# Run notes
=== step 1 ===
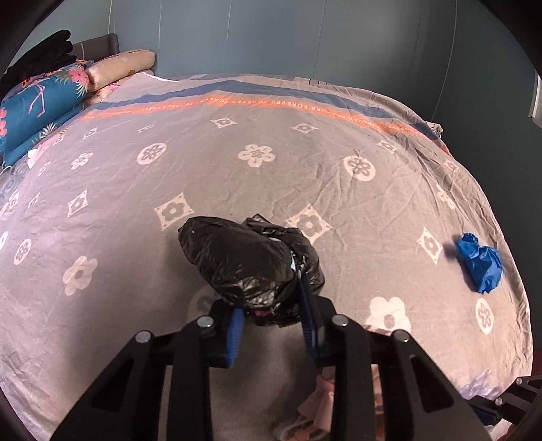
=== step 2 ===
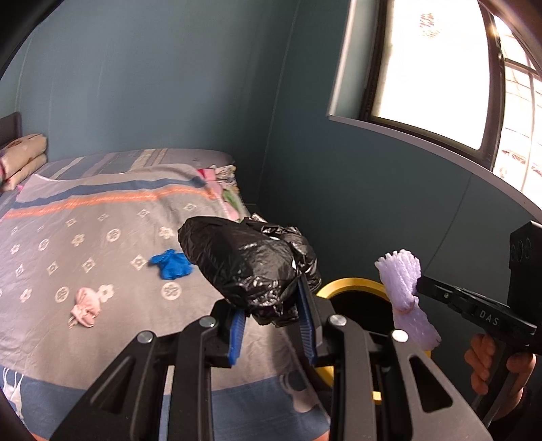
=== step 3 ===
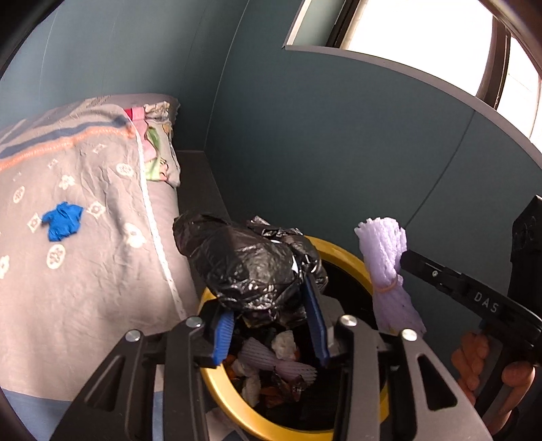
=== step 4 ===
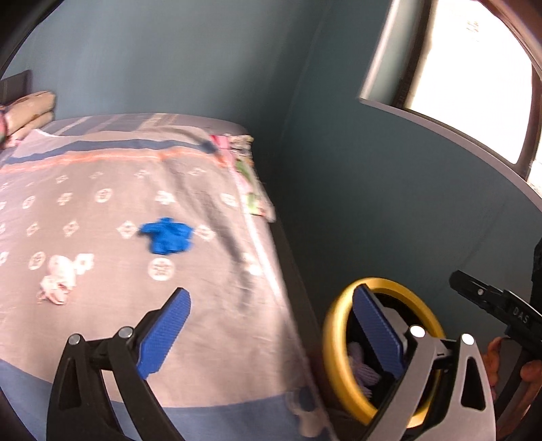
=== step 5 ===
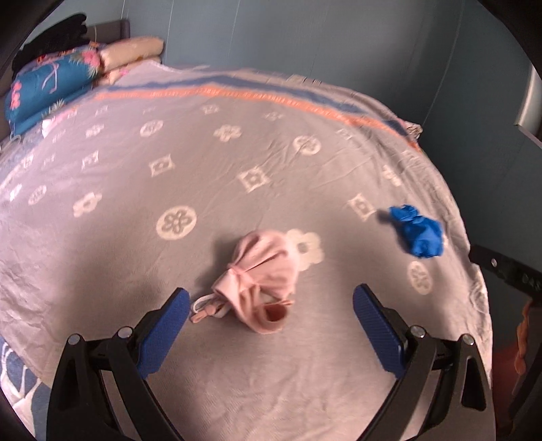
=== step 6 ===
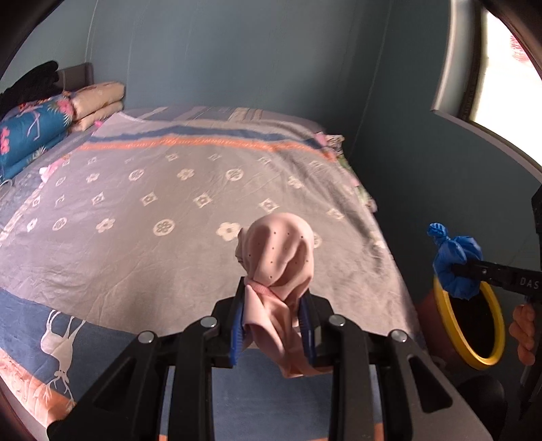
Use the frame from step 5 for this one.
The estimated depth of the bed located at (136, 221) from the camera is 19.7 cm.
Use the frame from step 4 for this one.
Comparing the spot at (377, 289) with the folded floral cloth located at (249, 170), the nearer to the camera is the spot at (377, 289).
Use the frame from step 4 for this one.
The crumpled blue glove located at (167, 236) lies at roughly 33.4 cm from the camera.
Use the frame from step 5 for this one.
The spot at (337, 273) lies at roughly 19.8 cm from the camera.
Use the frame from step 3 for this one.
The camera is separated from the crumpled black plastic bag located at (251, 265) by 8.7 cm.
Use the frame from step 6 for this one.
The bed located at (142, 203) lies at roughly 41.5 cm from the camera.
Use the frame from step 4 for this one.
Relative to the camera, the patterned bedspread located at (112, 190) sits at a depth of 38.5 cm.
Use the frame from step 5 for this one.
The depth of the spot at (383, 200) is 28.1 cm.
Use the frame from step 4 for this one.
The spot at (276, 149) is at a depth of 161.8 cm.
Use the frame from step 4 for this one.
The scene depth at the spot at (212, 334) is 25.3 cm.
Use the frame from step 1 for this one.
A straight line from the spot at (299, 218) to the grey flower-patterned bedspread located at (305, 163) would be 8.8 cm long.
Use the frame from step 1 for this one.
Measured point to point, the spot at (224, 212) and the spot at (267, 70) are 137.0 cm apart.
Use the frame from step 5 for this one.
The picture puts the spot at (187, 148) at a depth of 28.4 cm.
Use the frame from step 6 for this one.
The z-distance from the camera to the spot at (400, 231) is 89.0 cm.
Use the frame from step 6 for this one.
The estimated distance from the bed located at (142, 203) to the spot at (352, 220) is 49.7 cm.
